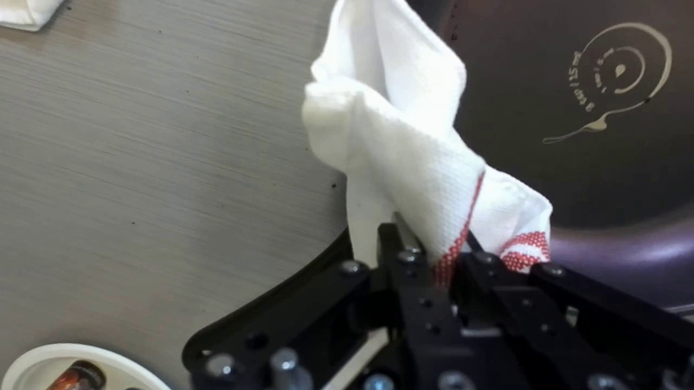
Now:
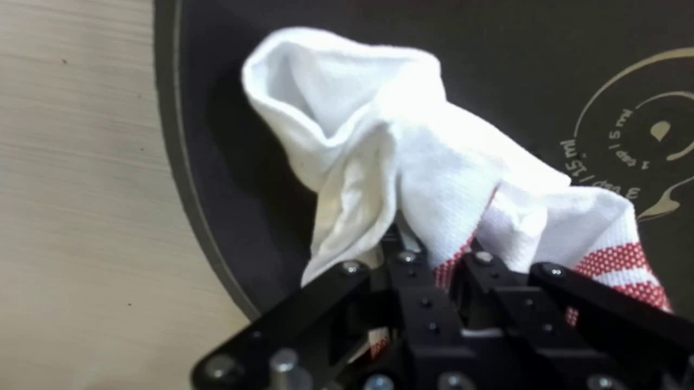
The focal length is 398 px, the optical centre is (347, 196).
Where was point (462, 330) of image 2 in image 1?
on the gripper
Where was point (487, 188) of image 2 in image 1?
moved
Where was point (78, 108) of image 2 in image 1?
[165, 66]
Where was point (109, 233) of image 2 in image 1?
[152, 157]
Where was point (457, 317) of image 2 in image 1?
on the gripper
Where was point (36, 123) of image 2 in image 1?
[134, 73]
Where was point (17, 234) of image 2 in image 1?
[82, 155]
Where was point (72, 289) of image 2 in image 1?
[103, 207]
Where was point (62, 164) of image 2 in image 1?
[139, 102]
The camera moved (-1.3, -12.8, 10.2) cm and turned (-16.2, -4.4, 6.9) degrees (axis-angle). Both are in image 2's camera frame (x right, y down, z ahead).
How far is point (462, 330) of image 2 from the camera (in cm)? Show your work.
Match in image 1: it moves with the camera, so can't triangulate
Depth by eye ≈ 9.0 cm
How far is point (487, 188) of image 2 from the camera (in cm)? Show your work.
Match in image 1: it moved, so can't triangulate
Depth by eye ≈ 13.8 cm
